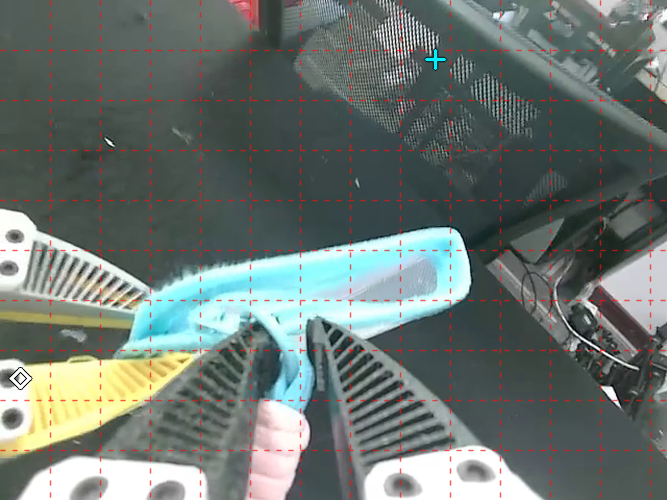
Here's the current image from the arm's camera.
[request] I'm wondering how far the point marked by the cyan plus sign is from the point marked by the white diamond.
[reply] The 3D distance between the point marked by the white diamond and the point marked by the cyan plus sign comes to 45.3 cm.
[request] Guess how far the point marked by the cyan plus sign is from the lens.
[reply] The camera is separated from the point marked by the cyan plus sign by 48.1 cm.
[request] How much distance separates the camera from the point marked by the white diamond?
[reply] From where the picture was taken, the point marked by the white diamond is about 15.1 cm away.
